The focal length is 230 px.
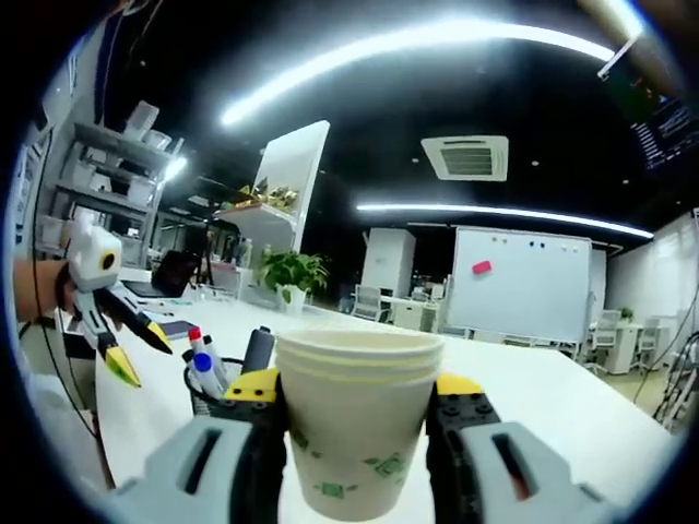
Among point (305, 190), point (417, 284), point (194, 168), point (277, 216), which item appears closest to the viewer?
point (277, 216)

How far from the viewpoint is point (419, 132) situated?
2.29 meters

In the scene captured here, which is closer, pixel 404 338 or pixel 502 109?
pixel 404 338

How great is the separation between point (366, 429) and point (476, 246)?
136.7 centimetres

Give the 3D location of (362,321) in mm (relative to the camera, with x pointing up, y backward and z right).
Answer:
(-312, -1194, 11)

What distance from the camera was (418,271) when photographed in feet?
19.43

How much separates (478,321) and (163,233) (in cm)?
724.2

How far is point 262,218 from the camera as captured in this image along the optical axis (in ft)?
4.47

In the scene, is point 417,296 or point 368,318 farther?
point 417,296

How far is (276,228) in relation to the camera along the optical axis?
1483 mm

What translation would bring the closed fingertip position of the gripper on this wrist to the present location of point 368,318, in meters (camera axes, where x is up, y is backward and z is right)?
(-0.812, -3.388, 0.124)

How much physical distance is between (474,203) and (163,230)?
7684mm

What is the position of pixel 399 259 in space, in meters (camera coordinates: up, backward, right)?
(0.081, -5.625, 0.967)

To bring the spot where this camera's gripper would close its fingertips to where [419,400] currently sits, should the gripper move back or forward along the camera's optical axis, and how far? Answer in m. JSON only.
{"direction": "back", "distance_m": 0.058}

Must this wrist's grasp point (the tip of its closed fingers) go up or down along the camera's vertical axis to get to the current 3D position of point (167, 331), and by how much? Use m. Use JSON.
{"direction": "down", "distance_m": 0.102}

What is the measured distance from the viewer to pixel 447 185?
335.2 centimetres

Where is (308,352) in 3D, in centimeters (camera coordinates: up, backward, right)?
(-2.7, -6.5, -1.6)

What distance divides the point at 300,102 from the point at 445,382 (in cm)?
278.0

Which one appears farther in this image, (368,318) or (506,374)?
(368,318)

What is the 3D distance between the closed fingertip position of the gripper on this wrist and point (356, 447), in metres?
0.07

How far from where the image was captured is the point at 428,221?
5243 mm

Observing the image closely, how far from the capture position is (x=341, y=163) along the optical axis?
10.825ft

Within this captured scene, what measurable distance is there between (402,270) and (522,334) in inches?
184.56

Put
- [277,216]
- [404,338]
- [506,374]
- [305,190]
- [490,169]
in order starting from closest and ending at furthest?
1. [404,338]
2. [506,374]
3. [277,216]
4. [305,190]
5. [490,169]

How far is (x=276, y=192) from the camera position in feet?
4.31

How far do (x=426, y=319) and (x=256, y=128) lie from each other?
3680 mm

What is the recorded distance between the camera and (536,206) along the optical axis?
308.8 centimetres
